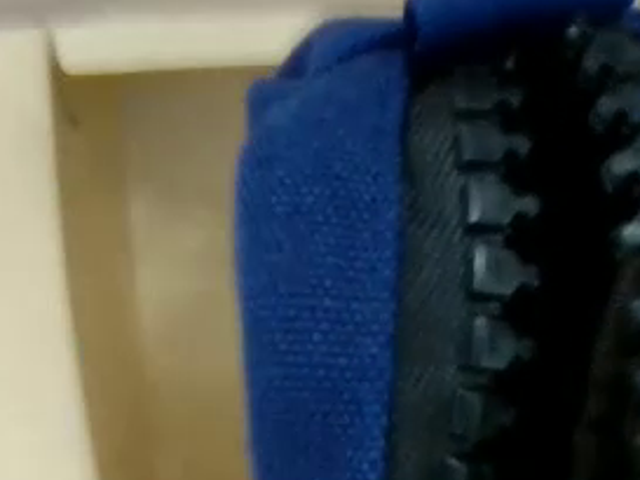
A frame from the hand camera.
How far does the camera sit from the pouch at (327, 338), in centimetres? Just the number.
9.0
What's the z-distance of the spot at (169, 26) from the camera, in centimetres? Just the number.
25.8
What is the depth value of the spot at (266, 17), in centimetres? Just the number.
25.7
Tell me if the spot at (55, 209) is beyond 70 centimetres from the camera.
No.
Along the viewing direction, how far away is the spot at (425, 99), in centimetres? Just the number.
9.9
